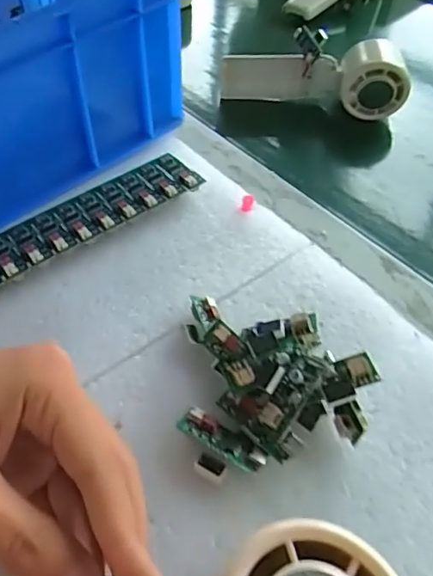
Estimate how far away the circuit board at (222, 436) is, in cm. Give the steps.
Edges: (180, 418), (264, 465)
Real span ≈ 4.2 cm
Span in pixels = √((264 - 180)² + (465 - 418)²) = 96 px
Focal length ≈ 500 px
Distance = focal length · real span / span in pixels = 500 · 4.2 / 96 = 21.9 cm
